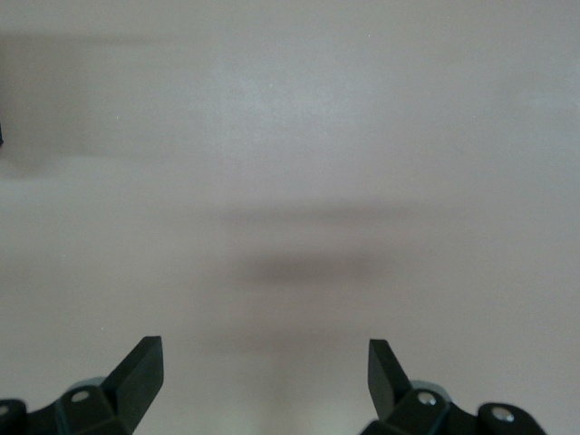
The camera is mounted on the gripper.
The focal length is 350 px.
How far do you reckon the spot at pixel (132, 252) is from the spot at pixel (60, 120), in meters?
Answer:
Approximately 0.231 m
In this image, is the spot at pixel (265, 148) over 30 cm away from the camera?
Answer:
Yes
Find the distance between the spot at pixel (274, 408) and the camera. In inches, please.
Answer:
Approximately 24.6 in
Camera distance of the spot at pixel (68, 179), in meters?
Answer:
Approximately 0.551 m
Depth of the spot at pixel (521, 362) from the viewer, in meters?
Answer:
Approximately 0.606 m
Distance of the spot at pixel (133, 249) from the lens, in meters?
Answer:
Approximately 0.572 m
